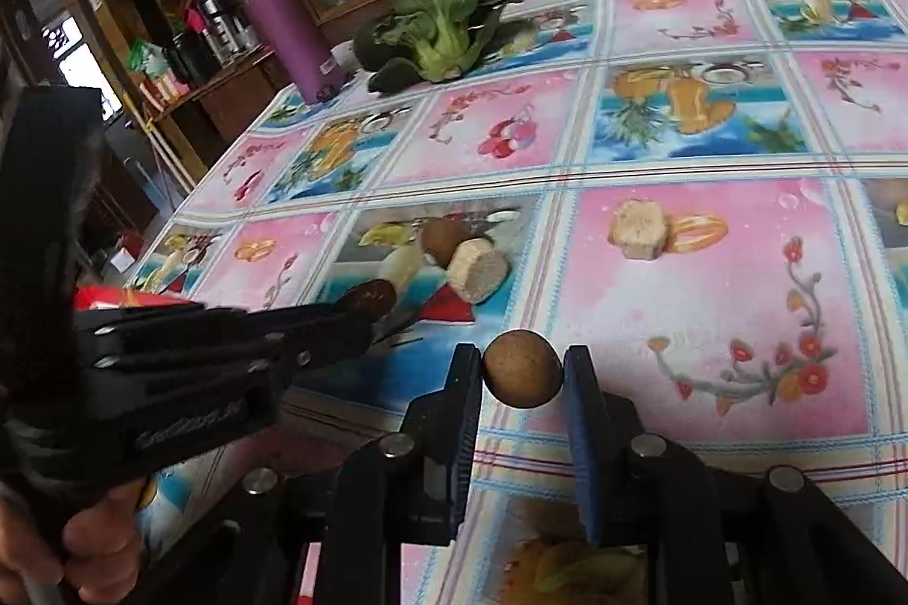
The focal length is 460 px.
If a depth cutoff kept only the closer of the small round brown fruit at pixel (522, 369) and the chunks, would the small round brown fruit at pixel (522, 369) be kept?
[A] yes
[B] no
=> A
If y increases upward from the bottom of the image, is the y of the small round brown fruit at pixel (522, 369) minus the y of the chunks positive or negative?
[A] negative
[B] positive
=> A
